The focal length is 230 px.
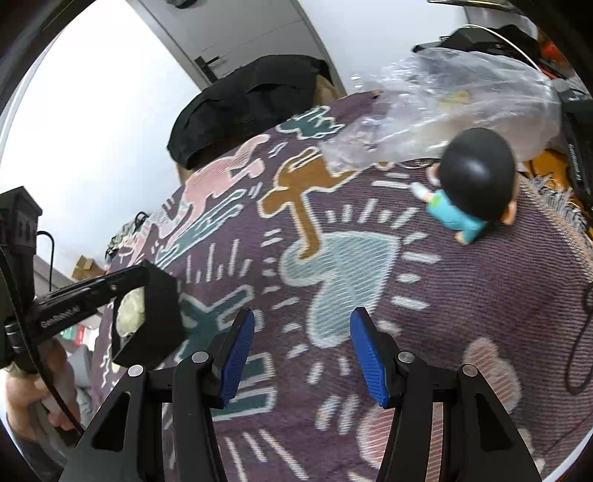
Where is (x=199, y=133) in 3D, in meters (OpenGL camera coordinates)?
(-0.267, 0.325, -0.504)

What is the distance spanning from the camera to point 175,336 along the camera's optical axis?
0.22 meters

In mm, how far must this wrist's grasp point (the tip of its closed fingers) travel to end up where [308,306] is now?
61

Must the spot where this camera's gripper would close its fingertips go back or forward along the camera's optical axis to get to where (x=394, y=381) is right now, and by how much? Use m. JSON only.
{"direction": "back", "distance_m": 0.064}

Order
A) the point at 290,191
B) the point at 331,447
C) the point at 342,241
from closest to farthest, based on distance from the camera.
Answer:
the point at 331,447 < the point at 342,241 < the point at 290,191

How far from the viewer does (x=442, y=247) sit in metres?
0.16

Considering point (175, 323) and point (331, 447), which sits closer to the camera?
point (331, 447)

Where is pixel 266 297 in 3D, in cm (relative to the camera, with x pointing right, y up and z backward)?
(-3.2, -4.0, -21.4)

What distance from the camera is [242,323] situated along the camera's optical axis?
98 mm

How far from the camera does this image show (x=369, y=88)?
23.0 cm

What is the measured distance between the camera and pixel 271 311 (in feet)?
0.67

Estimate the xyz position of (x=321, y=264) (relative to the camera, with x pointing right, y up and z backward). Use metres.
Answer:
(0.019, -0.008, -0.206)

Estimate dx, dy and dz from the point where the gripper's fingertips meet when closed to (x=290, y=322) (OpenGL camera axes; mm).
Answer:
(-10, -20, -60)

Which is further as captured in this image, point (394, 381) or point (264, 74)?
point (264, 74)

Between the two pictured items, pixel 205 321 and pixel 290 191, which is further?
pixel 290 191

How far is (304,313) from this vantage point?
0.19m

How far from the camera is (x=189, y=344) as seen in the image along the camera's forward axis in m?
0.23

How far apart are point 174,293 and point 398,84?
1.309ft

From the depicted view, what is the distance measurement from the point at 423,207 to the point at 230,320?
21.8 cm

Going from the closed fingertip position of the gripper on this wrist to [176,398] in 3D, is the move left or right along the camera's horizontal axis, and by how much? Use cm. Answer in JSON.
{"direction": "left", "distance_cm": 3.9}

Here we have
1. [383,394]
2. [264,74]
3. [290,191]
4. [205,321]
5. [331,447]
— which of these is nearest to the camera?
[383,394]

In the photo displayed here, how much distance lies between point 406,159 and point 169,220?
464 millimetres

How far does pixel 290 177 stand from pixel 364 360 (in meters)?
0.27

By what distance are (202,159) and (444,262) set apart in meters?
0.61

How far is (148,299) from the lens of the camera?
216 mm

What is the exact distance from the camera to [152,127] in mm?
1185

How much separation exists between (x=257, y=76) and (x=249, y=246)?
19.63 inches
